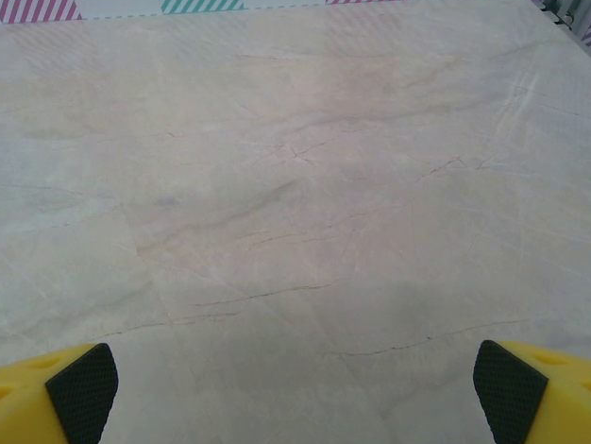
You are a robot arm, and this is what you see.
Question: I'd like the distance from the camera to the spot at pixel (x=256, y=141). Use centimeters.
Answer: Its depth is about 23.9 cm.

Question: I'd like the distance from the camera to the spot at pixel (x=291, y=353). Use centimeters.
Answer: Its depth is about 15.8 cm.

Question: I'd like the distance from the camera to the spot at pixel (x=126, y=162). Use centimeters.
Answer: Its depth is about 23.1 cm.

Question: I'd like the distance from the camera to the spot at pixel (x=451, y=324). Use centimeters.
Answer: Its depth is about 16.5 cm.

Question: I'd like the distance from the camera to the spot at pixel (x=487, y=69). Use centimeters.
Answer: Its depth is about 28.5 cm.

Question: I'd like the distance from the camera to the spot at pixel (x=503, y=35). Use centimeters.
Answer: Its depth is about 31.9 cm.

